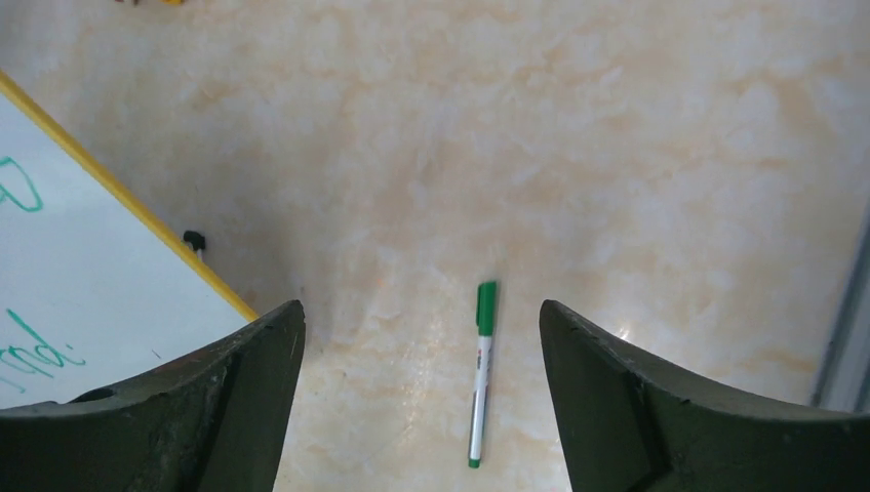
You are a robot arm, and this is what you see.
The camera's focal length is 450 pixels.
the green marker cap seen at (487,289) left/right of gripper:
Right
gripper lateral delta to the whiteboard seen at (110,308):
0.227 m left
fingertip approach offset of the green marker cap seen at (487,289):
0.115 m
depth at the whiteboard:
0.312 m
